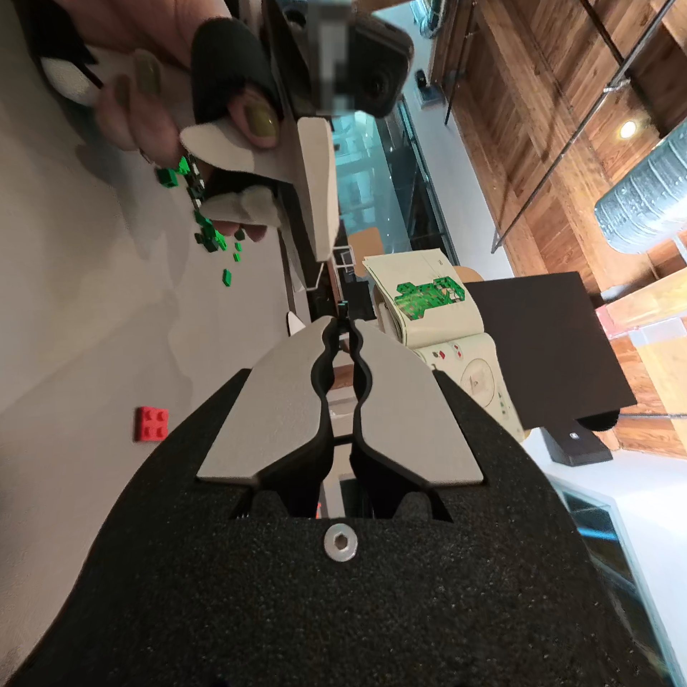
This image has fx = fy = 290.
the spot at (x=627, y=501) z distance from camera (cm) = 216
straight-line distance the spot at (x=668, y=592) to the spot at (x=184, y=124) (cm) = 351
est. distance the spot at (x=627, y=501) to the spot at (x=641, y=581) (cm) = 53
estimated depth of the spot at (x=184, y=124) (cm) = 14
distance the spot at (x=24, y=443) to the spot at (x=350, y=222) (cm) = 499
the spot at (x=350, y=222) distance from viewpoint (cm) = 466
